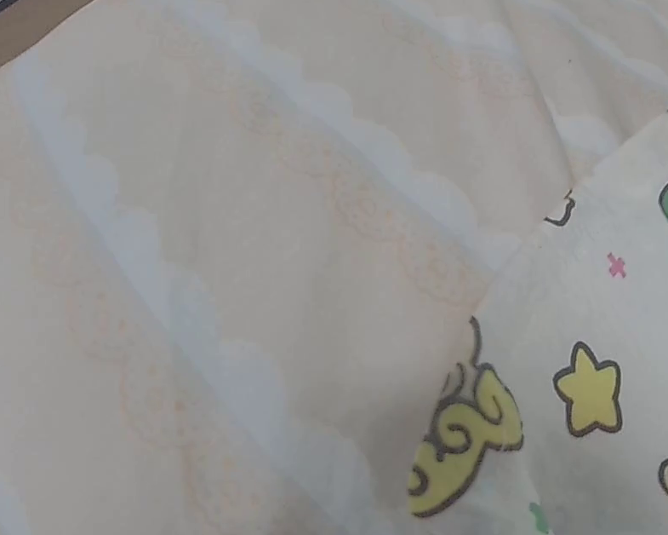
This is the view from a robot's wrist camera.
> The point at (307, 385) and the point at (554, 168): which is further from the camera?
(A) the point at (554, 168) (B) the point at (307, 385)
(A)
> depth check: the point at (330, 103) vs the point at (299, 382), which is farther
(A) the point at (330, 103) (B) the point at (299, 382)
(A)
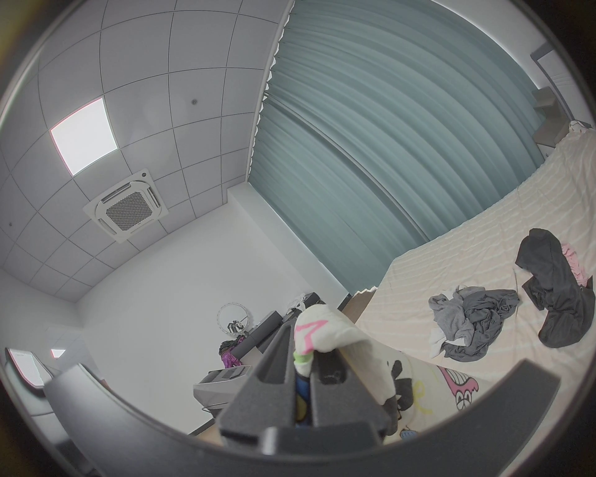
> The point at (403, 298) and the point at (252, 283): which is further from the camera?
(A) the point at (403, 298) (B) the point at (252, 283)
(B)
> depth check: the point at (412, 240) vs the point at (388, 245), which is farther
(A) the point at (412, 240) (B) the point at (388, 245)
(B)
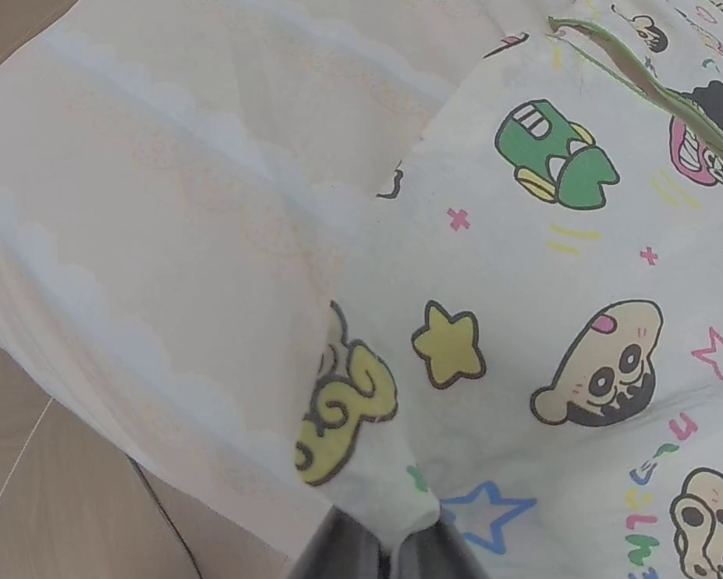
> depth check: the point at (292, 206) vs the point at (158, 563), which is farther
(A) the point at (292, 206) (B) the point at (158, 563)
(B)
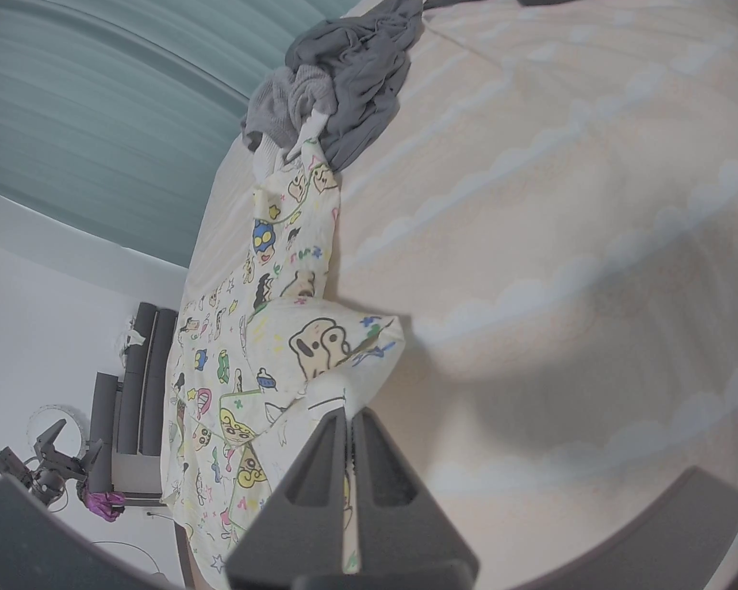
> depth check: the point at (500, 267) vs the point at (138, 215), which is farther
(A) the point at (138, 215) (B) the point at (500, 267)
(A)
